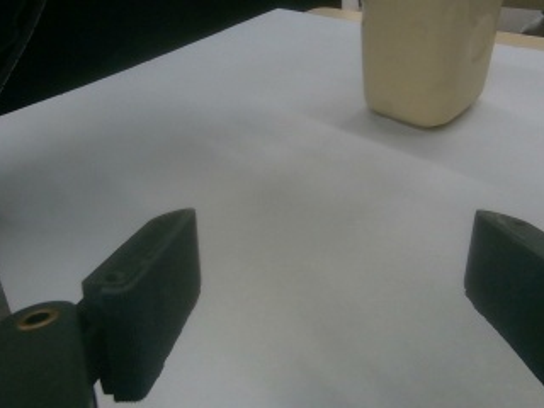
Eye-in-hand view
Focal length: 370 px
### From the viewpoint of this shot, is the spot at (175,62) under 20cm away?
No.

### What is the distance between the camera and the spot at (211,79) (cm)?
44.3cm.

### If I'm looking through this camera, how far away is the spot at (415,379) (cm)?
15.7cm.

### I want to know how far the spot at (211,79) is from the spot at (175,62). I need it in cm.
9.7cm.

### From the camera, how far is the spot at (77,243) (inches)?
10.4in.

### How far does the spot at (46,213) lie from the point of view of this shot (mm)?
298mm.

